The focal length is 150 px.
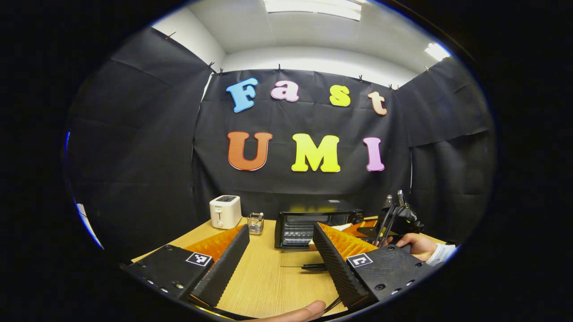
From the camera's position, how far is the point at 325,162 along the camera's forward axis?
90.9 cm

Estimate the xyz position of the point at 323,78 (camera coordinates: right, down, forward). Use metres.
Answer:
(0.337, -0.842, 0.988)

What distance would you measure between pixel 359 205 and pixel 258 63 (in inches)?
63.45

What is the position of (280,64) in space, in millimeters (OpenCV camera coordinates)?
(-39, -1056, 1020)

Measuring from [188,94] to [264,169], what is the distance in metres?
0.819

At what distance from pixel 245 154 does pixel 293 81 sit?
30.45 inches

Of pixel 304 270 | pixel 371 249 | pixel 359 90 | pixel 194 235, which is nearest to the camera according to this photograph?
pixel 371 249

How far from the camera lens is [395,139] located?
898 mm

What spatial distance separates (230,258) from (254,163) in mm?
841

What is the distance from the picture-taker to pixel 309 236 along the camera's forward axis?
1.676ft

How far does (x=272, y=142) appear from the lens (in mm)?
926

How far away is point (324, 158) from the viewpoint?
2.991ft

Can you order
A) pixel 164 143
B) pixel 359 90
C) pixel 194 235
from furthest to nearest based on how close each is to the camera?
1. pixel 359 90
2. pixel 164 143
3. pixel 194 235

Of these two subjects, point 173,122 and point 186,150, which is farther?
point 186,150

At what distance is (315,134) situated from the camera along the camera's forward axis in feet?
3.070

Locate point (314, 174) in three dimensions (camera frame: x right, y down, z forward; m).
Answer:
(0.191, 0.076, 0.899)

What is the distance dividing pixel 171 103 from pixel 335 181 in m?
1.203

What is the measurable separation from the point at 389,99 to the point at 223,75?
155.1cm

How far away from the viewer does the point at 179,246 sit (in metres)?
0.322

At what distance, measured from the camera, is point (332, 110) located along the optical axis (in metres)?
0.948

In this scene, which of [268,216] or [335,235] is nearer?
[335,235]

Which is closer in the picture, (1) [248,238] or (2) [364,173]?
(1) [248,238]

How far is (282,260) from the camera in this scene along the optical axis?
0.377m
